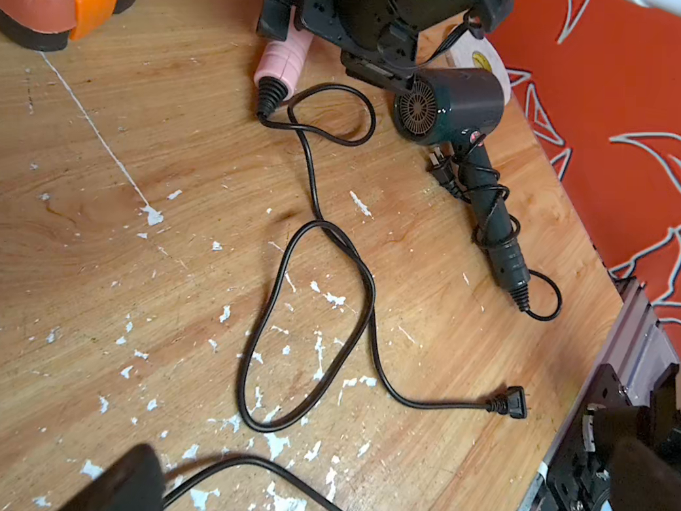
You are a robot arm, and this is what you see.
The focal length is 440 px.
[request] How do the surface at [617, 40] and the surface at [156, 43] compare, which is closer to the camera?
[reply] the surface at [156, 43]
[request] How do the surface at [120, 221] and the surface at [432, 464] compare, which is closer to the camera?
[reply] the surface at [120, 221]
